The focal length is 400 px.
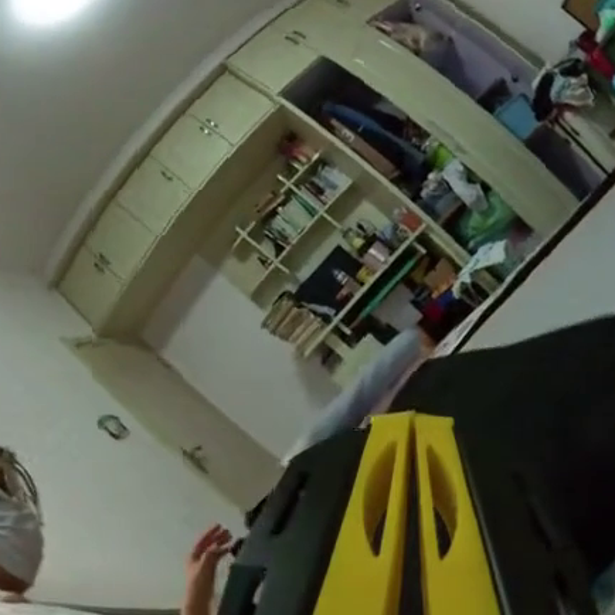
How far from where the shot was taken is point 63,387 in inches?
113.86

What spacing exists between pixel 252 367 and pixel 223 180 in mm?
1915

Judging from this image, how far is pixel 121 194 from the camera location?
395.4cm

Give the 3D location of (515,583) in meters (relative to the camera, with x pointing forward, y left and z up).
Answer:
(0.052, -0.035, -0.047)

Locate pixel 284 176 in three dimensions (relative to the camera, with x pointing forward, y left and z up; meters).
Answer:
(4.161, 0.274, 1.339)

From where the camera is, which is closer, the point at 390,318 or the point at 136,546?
the point at 136,546

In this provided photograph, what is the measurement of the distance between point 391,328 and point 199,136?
256.8 cm

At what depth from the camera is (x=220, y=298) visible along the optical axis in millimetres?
4425

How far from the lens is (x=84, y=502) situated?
2.079 m

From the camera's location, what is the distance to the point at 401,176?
3386 mm

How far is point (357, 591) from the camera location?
58mm

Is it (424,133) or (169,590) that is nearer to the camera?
(169,590)

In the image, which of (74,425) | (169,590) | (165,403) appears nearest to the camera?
(169,590)

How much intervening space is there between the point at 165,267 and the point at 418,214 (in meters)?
2.596

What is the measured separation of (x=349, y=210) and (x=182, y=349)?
232.5cm

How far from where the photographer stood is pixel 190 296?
4510 millimetres

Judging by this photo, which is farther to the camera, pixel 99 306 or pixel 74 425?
pixel 99 306

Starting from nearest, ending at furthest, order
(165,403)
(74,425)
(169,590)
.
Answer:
(169,590) → (74,425) → (165,403)

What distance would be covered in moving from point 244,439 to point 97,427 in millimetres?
1783

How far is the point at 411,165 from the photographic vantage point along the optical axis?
336.7 centimetres

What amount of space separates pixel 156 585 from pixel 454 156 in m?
3.698

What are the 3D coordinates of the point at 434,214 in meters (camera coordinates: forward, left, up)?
(3.210, -0.992, 0.795)

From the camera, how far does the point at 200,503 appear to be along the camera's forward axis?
2845mm
